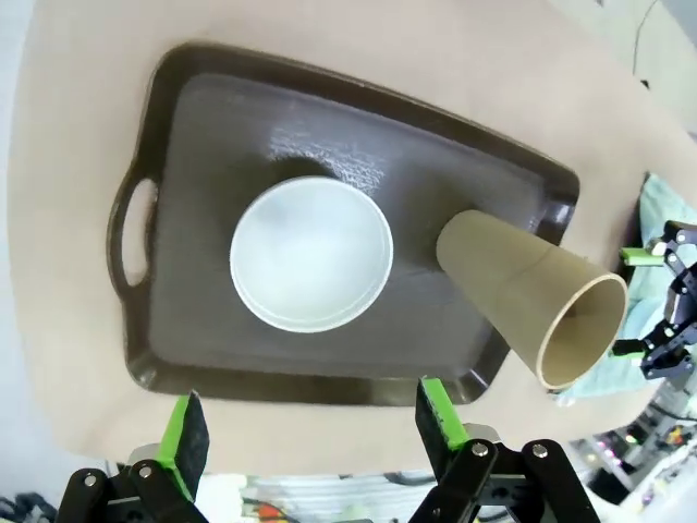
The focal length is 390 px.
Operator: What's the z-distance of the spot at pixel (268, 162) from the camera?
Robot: Approximately 28.7 centimetres
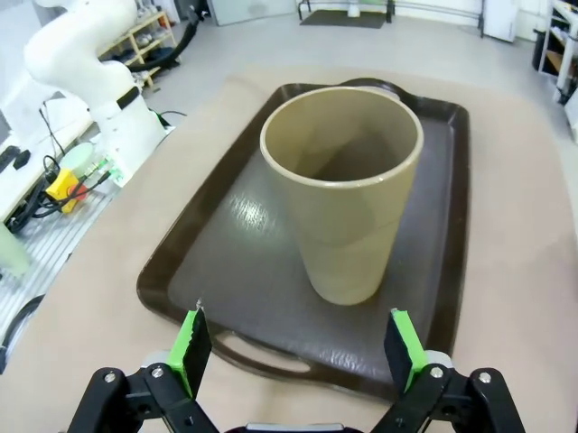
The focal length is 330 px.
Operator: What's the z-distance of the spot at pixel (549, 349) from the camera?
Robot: Approximately 21.2 centimetres
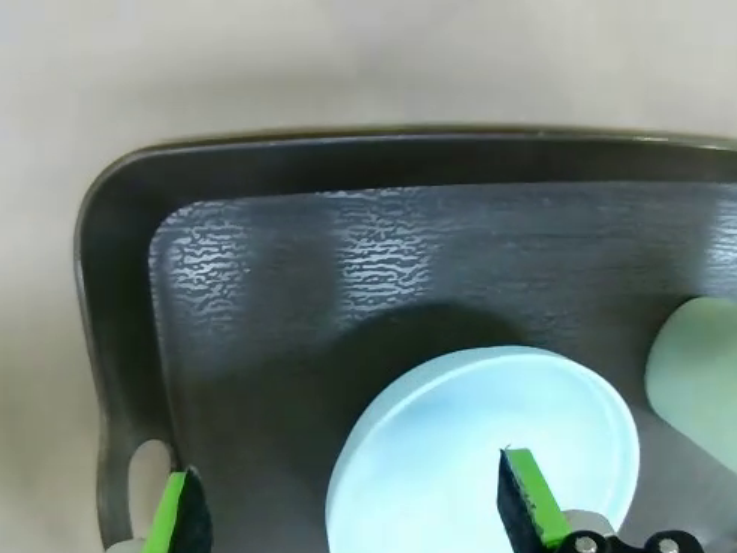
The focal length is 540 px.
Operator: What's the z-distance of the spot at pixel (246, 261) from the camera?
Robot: Approximately 18.9 centimetres
